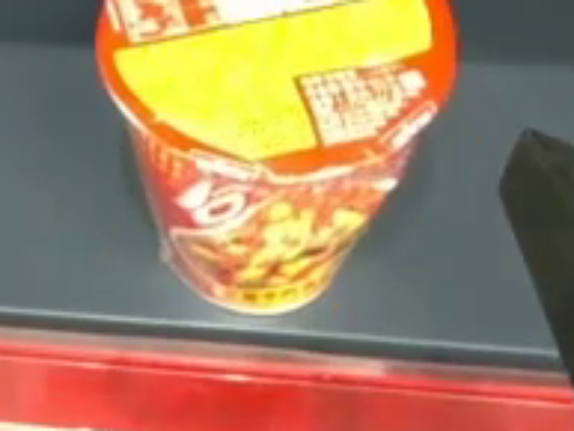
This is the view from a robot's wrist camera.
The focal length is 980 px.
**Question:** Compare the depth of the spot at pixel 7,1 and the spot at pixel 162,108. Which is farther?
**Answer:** The spot at pixel 7,1.

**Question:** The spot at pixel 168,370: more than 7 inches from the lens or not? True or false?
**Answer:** True.

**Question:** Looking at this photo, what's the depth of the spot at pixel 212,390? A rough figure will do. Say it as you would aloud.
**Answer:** Thirteen inches.

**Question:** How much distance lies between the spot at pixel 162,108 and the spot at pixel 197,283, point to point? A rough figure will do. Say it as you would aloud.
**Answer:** Four inches.

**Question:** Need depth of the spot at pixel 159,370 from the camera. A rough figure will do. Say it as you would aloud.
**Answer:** Thirteen inches.

